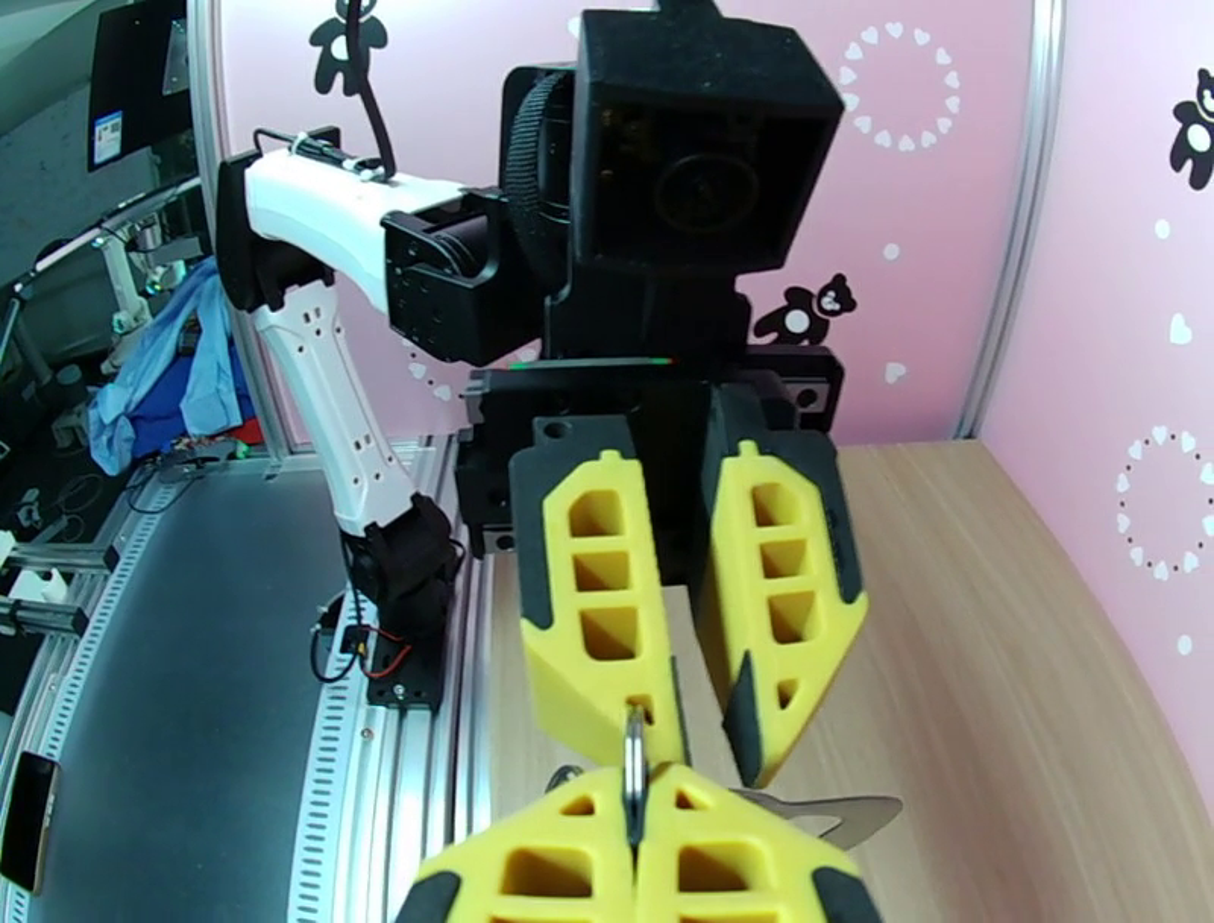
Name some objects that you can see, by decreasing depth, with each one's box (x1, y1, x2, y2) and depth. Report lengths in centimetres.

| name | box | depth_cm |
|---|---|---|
| blue cloth | [88, 258, 243, 475] | 80.4 |
| blue cloth | [129, 345, 255, 462] | 76.6 |

